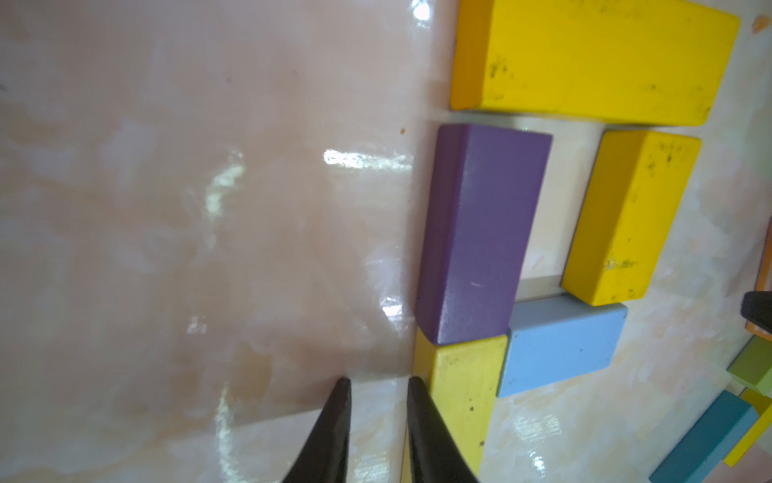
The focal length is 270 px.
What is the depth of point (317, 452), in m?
0.063
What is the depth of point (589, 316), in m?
0.103
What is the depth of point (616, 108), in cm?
7.7
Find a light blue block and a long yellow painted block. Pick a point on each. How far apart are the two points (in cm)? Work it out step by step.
Light blue block: at (564, 334), depth: about 10.1 cm
Long yellow painted block: at (644, 162), depth: about 8.8 cm
Offset across the image: about 6.0 cm
Depth offset = 10.1 - 8.8 = 1.3 cm
Straight-line distance = sqrt(offset across the image^2 + depth offset^2) = sqrt(6.0^2 + 1.3^2) = 6.1 cm
